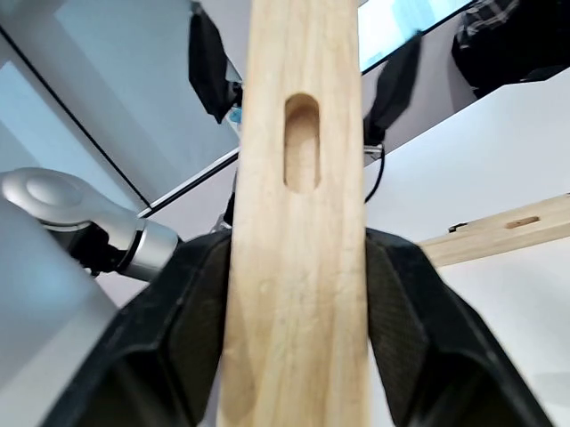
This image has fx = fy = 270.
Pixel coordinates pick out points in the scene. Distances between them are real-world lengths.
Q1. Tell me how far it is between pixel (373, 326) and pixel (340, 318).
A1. 0.9 centimeters

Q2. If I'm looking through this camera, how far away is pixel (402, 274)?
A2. 6.2 centimeters

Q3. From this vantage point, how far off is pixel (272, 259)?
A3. 8.0 centimeters

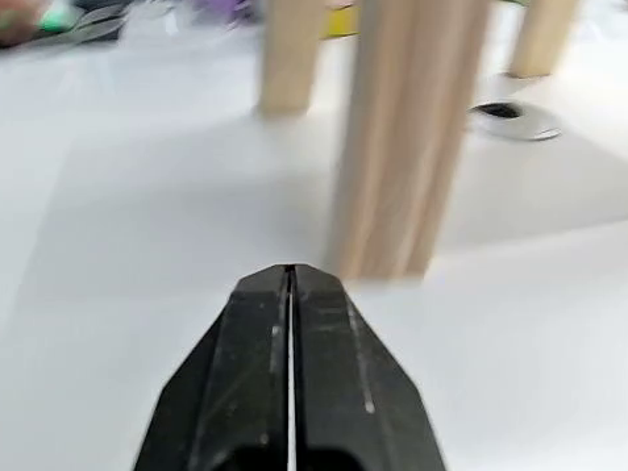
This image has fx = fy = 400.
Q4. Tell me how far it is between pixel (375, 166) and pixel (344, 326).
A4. 8.0 centimeters

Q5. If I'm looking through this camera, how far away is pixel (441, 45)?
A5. 11.8 centimeters

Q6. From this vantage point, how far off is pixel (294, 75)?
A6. 27.4 centimeters

